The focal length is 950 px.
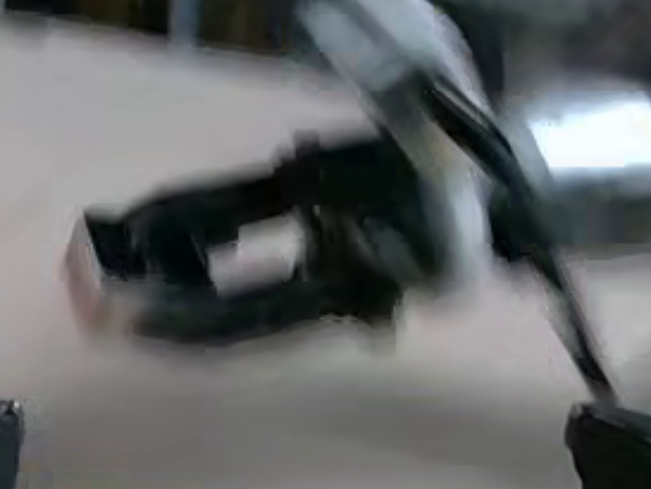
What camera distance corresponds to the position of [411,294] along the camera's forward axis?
1.010 ft

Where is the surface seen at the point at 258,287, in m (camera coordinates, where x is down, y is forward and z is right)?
(0.014, 0.303, -0.022)

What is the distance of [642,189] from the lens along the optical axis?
31.8 cm

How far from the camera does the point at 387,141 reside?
29.8 centimetres

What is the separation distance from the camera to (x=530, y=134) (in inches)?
12.13

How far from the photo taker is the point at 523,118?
0.312 metres

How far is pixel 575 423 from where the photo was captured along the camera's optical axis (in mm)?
107

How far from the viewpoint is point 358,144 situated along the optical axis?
0.304 m

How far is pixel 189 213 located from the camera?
0.314m

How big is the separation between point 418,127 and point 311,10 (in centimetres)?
5.0

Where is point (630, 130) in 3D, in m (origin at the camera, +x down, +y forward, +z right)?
(-0.035, 0.319, 0.096)

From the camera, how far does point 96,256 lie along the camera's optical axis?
30.7 centimetres

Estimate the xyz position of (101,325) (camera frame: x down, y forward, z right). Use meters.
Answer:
(0.027, 0.304, -0.073)
